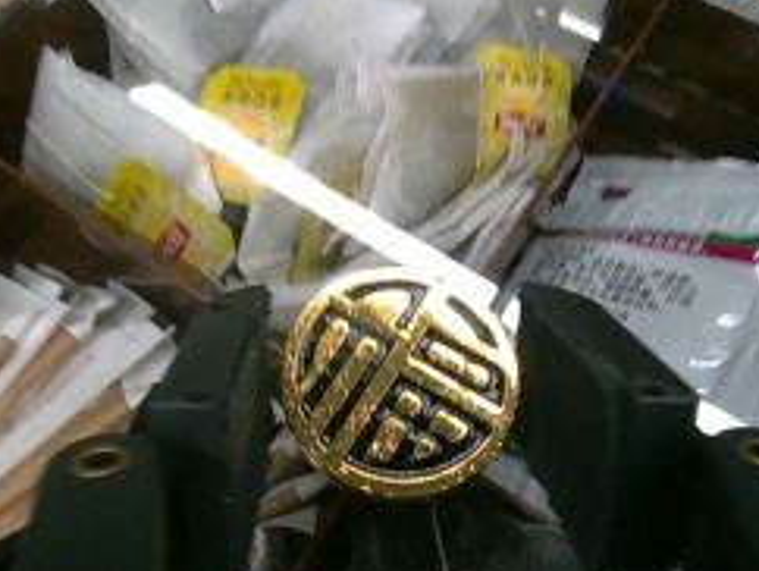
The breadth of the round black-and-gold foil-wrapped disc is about 3.0 cm.
